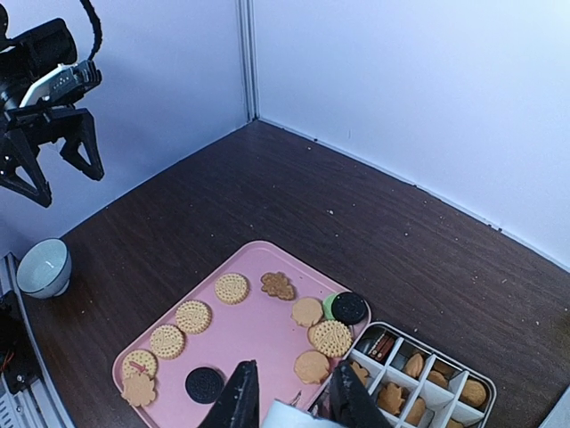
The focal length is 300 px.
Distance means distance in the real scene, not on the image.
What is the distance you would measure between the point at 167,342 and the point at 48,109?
1.021 ft

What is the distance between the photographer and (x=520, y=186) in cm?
45.0

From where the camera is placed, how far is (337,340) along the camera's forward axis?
34.3cm

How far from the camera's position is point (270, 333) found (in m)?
0.367

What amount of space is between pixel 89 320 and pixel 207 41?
629 millimetres

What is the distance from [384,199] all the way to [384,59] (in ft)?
0.898

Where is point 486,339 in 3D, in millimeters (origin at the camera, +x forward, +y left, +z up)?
(343, -283, -183)

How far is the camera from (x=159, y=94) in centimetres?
59.4

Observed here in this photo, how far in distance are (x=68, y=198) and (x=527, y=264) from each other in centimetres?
90.5

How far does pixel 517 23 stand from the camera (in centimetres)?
31.3

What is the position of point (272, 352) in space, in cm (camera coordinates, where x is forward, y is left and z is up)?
(34.8, 2.0, -17.5)

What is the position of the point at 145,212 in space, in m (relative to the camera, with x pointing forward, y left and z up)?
(0.537, 0.276, -0.002)

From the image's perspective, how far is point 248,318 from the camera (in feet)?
1.251

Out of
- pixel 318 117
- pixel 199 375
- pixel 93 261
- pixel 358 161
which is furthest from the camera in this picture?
pixel 318 117

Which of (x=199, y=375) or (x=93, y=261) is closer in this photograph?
(x=199, y=375)

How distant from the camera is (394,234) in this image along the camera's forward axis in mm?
494

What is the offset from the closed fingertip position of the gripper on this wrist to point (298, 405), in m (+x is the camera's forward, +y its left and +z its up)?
(0.205, -0.009, -0.166)

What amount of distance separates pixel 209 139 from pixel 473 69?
0.634 m

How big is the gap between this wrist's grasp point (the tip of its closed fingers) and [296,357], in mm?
280

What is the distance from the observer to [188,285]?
1.389ft

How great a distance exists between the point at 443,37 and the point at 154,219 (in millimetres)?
613

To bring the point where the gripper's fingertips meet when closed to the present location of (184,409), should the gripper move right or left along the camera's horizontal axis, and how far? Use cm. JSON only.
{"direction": "left", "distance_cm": 12.5}

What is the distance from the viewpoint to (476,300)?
39.0cm

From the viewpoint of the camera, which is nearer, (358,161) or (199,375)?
(199,375)

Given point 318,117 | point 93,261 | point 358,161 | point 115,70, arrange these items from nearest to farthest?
point 93,261
point 115,70
point 358,161
point 318,117

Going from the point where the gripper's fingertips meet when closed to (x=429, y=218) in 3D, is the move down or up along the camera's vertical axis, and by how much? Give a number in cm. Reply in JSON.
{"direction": "up", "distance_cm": 4.3}

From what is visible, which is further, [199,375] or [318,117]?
[318,117]
